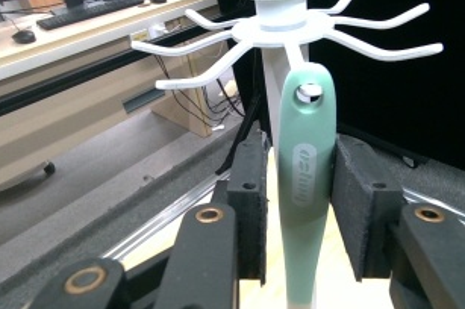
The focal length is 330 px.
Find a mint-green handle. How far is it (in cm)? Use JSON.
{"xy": [308, 118], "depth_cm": 8.9}
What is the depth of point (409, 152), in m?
1.471
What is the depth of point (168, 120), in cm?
203.6
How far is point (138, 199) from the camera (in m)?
1.515
